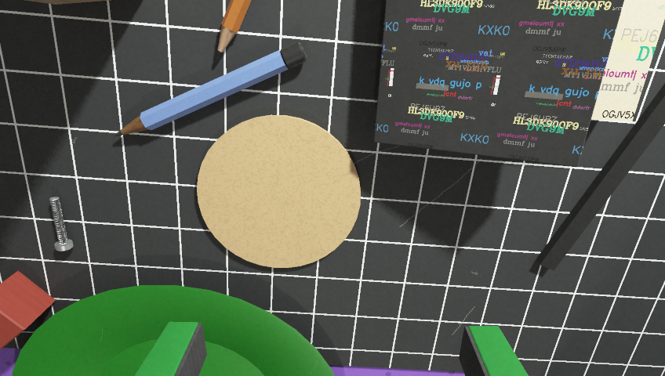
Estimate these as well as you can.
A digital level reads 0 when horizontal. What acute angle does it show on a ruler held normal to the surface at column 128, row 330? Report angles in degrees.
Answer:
74°.
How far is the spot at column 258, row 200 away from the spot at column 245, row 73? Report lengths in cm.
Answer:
8 cm.
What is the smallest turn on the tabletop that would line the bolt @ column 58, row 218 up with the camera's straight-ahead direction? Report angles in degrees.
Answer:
6°.
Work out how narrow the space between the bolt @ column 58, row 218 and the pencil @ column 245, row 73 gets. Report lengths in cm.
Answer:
6 cm.
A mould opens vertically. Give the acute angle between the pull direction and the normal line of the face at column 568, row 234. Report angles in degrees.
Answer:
1°.
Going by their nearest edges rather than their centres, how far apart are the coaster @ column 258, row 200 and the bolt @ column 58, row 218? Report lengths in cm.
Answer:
8 cm.
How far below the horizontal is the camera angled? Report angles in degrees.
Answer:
69°.
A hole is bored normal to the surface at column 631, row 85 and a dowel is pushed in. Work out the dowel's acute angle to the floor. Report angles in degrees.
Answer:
90°.
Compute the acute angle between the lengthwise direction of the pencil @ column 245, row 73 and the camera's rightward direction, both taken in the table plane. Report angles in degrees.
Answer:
23°.
